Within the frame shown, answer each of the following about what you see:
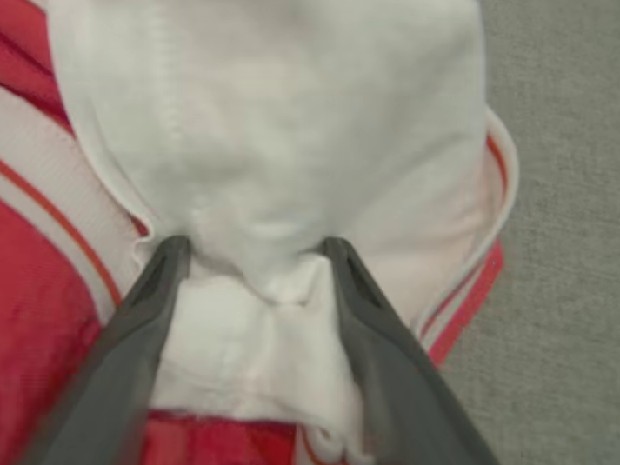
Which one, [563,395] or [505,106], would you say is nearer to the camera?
[563,395]

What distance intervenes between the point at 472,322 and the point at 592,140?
0.085 metres

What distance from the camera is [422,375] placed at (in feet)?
0.238

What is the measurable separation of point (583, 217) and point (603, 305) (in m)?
0.028

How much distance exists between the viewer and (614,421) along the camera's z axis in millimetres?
109

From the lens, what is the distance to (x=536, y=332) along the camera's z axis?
11.7 cm

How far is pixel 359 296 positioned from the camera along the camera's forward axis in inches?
3.46

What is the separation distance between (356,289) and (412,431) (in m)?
0.030

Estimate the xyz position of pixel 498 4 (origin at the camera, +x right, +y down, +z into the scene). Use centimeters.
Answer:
(8.1, -9.9, 19.6)

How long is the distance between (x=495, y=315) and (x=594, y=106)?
9.7cm

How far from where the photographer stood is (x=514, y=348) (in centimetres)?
11.4

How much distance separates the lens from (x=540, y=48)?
0.594ft

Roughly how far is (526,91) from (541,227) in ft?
0.194

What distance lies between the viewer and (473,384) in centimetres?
10.8

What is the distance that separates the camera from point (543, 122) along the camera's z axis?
15.7 cm

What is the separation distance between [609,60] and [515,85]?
49 millimetres

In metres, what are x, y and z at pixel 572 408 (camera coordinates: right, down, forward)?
(0.061, 0.042, 0.110)

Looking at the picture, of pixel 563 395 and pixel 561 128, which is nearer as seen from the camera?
pixel 563 395

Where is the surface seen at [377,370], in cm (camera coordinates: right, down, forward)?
(1.1, 2.4, 7.6)

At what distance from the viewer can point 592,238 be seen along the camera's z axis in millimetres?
134
